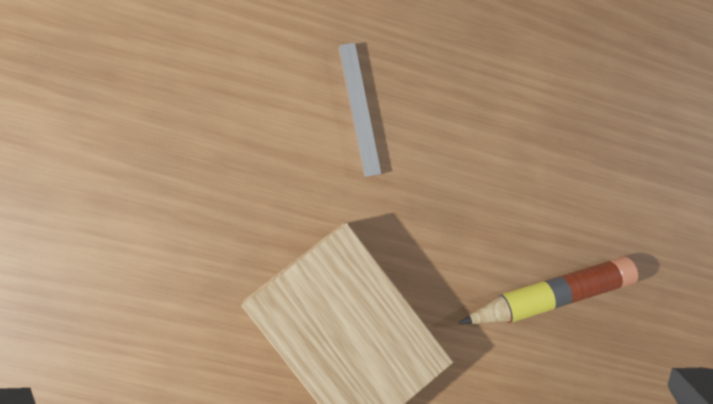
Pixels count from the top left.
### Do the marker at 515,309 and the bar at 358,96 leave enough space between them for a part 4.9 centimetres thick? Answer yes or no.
Yes.

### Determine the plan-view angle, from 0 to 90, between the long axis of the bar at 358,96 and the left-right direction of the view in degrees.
79 deg.

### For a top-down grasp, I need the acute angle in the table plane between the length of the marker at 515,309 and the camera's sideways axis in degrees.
15 deg.

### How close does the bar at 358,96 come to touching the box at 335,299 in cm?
3.1 centimetres.

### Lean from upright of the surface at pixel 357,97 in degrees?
90 deg.

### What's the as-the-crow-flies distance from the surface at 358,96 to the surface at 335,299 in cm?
12.2 centimetres.

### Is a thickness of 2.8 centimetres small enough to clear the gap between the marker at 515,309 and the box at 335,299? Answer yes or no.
No.

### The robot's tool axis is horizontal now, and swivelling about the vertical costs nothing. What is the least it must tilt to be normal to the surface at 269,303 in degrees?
90 deg.

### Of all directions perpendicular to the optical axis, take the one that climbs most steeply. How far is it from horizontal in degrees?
9 deg.

